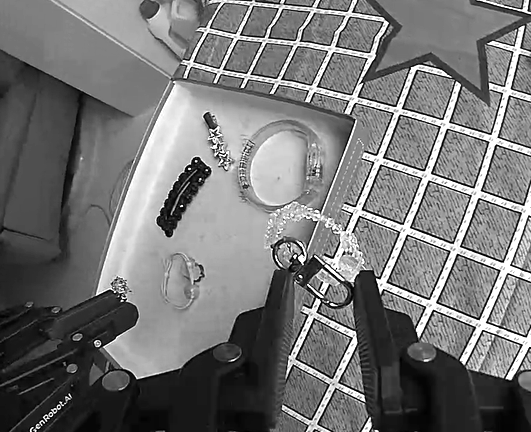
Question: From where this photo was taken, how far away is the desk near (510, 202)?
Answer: 8.6 inches

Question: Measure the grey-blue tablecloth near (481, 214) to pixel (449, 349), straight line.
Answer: 3.9 inches

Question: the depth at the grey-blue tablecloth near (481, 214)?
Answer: 9.0 inches

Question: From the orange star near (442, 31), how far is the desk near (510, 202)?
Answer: 6.2 inches

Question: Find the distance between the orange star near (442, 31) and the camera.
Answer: 10.1 inches

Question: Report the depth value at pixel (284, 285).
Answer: 4.4 inches

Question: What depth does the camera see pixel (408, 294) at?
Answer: 9.7 inches

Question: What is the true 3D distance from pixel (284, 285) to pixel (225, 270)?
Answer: 8.4 inches

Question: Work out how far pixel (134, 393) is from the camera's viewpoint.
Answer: 2.9 inches

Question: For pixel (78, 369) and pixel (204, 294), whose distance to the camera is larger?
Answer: Pixel (204, 294)

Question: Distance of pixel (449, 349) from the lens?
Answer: 8.9 inches

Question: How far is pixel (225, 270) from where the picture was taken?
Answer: 12.6 inches

